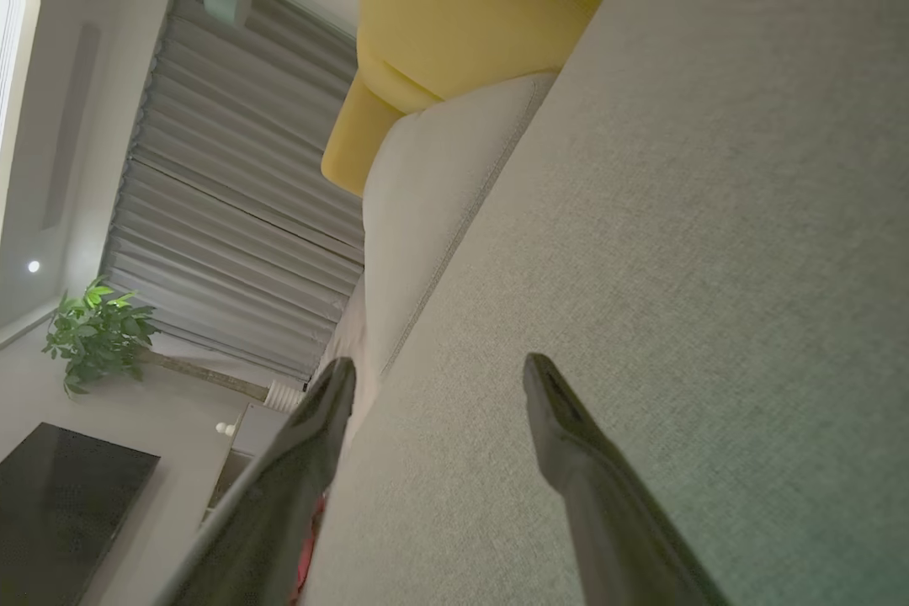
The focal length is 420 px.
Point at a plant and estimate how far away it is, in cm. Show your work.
Pixel: (96, 332)
Opposite edges: (79, 394), (117, 293)
Apparent size = √((117 - 79)² + (394 - 293)²) = 108 px
True size ≈ 80.1 cm
Depth = focal length × true size / apparent size = 420 × 80.1 / 108 = 311.5 cm
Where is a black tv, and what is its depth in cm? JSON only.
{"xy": [21, 505], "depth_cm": 207.6}
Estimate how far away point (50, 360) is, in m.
3.032
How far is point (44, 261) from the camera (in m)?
3.299
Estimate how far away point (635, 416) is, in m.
0.162
